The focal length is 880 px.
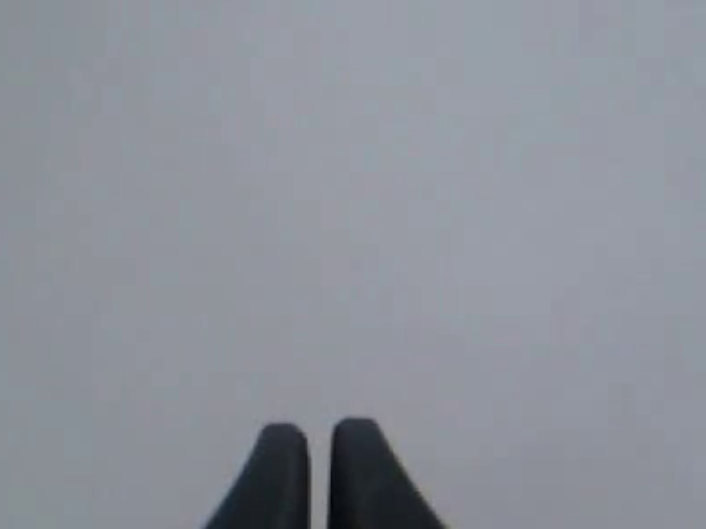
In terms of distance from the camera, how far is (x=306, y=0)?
54.9 centimetres

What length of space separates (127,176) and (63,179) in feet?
0.134

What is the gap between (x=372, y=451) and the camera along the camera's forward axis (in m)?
0.104

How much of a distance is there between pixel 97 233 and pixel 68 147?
57mm

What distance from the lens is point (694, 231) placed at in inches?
23.20

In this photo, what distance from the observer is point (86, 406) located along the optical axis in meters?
0.577

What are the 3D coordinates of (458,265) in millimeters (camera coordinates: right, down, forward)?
(69, 1, 580)

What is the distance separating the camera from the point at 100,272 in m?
0.565

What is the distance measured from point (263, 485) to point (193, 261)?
0.478 meters

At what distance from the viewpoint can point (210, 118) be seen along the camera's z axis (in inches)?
21.86

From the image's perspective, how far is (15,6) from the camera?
54.0 cm

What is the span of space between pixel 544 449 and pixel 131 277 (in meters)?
0.300

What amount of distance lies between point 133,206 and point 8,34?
0.130 metres

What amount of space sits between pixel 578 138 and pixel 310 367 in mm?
229

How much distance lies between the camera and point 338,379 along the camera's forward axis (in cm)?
58.6

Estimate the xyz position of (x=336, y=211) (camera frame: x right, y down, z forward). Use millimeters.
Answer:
(-10, -34, 568)

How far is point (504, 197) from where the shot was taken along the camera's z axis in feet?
1.891

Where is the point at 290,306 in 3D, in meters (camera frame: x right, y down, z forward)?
(-0.041, 0.027, 0.575)
